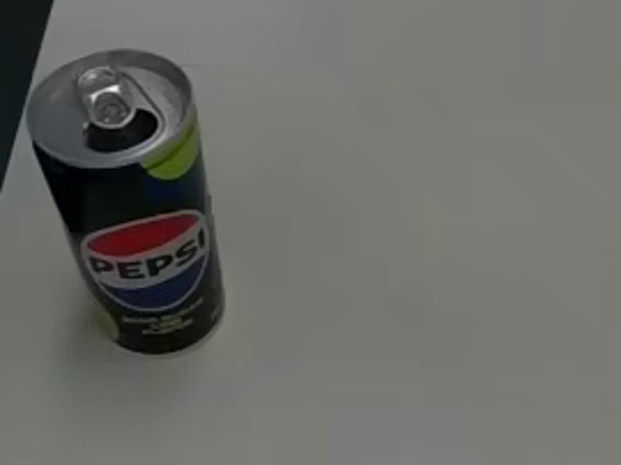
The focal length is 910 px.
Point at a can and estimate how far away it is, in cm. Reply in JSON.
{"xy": [123, 155], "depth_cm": 26.6}
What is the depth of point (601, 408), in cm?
33.1
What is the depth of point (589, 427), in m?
0.33
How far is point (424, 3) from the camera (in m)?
0.46
